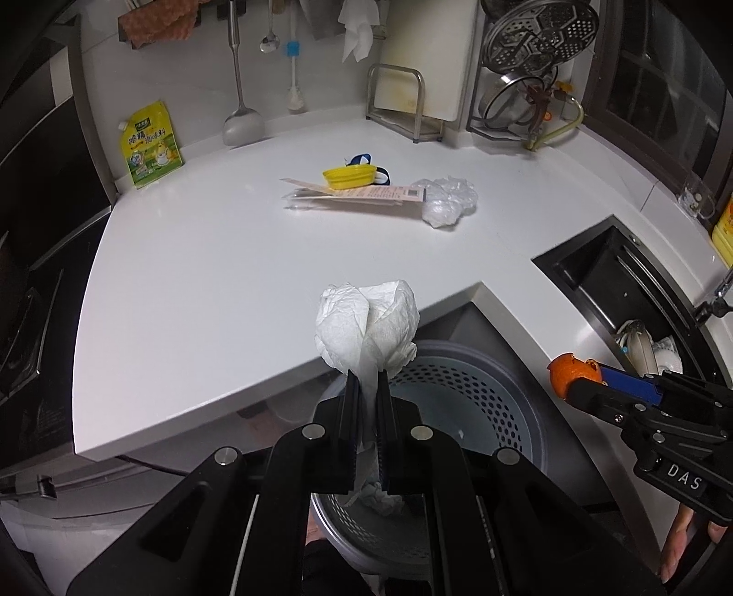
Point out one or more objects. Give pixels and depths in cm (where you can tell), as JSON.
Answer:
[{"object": "crumpled clear plastic bag", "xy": [449, 200]}, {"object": "flat paper package", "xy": [348, 195], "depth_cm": 33.2}, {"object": "crumpled paper towel", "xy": [367, 321], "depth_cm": 12.3}, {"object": "perforated grey waste basket", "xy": [481, 413], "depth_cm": 34.9}]

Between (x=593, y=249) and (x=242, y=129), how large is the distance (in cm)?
76.7

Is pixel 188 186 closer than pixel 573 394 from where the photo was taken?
No

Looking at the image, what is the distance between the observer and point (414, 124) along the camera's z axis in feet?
1.634

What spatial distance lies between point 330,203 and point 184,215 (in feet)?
0.759

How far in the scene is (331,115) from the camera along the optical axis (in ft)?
1.953

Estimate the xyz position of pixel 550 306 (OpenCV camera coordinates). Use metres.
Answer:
(0.209, 0.000, 0.271)

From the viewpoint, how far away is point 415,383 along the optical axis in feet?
1.223

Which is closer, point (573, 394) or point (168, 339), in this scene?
point (573, 394)

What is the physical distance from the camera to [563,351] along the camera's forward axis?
0.236m

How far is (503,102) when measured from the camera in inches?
15.65

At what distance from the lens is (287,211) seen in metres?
0.350

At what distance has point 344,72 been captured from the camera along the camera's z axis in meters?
0.516

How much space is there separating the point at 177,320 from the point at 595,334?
0.462 metres

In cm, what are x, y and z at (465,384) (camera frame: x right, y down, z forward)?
(13.0, 10.3, 34.5)

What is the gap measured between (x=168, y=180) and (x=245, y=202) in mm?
274

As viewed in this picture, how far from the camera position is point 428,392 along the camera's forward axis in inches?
15.55

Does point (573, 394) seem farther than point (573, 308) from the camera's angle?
No
